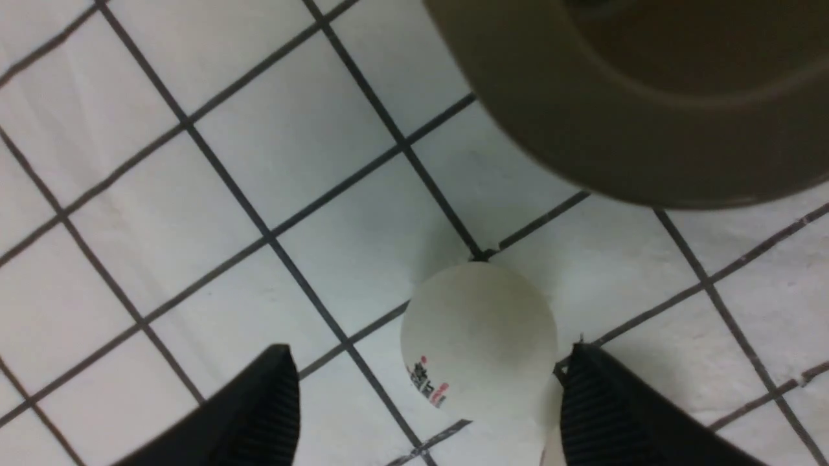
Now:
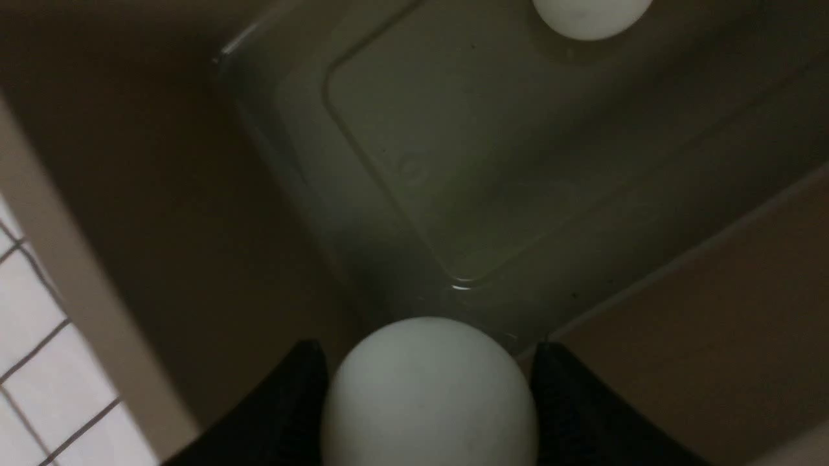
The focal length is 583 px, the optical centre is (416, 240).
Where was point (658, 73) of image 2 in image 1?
out of view
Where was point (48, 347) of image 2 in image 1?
out of view
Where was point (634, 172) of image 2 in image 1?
out of view
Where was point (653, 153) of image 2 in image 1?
out of view
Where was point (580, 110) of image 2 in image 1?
out of view
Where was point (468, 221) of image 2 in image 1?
out of view
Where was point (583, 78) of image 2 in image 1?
out of view
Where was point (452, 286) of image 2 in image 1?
out of view
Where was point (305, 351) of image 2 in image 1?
on the gripper
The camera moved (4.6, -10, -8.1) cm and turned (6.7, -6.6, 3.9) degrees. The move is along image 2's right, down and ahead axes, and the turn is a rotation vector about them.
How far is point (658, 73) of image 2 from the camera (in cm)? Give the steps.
Match in image 1: out of view, so can't triangulate
Estimated depth ≈ 21.6 cm
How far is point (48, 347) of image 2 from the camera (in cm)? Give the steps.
Match in image 1: out of view, so can't triangulate
Estimated depth ≈ 26.2 cm
